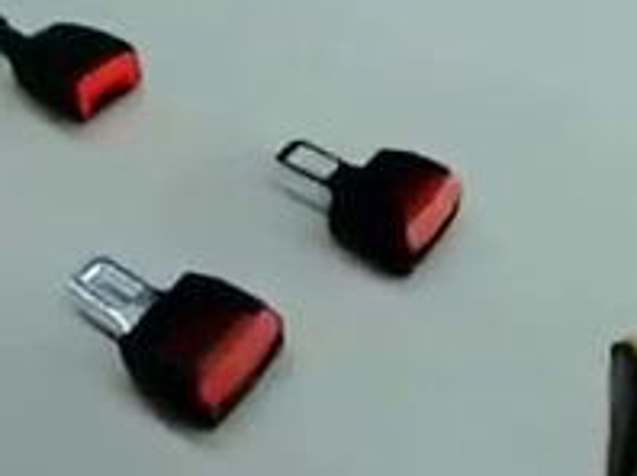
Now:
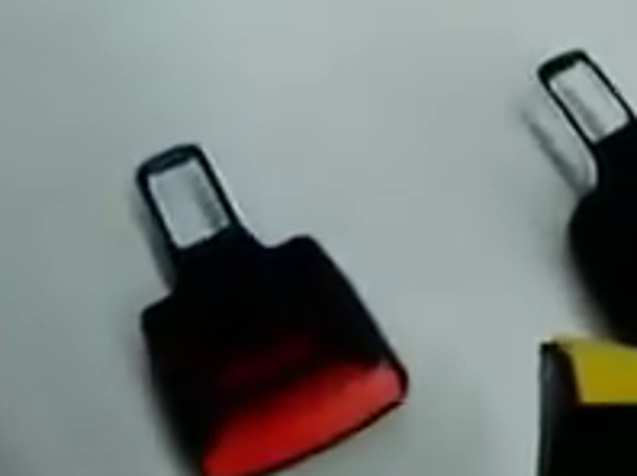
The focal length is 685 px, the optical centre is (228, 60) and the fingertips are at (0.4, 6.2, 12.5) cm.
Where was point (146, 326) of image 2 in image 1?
[123, 351]
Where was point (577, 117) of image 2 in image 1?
[309, 172]
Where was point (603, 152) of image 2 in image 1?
[332, 184]
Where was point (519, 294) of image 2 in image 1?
[311, 274]
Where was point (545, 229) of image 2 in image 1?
[313, 237]
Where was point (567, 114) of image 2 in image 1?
[303, 173]
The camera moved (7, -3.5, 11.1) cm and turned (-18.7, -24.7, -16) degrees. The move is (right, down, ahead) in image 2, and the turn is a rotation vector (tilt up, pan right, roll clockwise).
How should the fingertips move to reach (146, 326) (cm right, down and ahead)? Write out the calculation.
Same point in image 1: (123, 351)
Lens distortion: too large to triangulate
Estimated depth ≈ 14.9 cm
Right of the camera ≈ -1.9 cm
Down from the camera ≈ 6.1 cm
Offset = (right, down, depth) - fingertips = (-1.9, 6.1, 14.9) - (0.4, 6.2, 12.5) = (-2.3, -0.1, 2.4) cm
Would closing now pinch that exact spot? no
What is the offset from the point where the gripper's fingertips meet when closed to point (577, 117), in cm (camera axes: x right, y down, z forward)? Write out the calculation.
Same point in image 1: (309, 172)
Lens distortion: noticeable, but triangulation still works here
Without the rotation = (309, 172) rotated by (18.7, 24.7, 16) degrees = (635, 13)
Parallax in y = 13 - 117 = -104 px
Pixels from centre = 13 - 60 = -47 px
Depth = (focal length × move down - pixels from centre × move ahead) / parallax = (685 × (-3.5) - (-47) × 11.1) / (-104) = (-2397.5 - (-521.7)) / (-104) = -1875.8 / (-104) = 18.0 cm
Right of the camera ≈ 10.1 cm
Down from the camera ≈ 1.7 cm
Offset = (right, down, depth) - fingertips = (10.1, 1.7, 18.0) - (0.4, 6.2, 12.5) = (9.7, -4.5, 5.5) cm
Would closing now pinch that exact spot? no
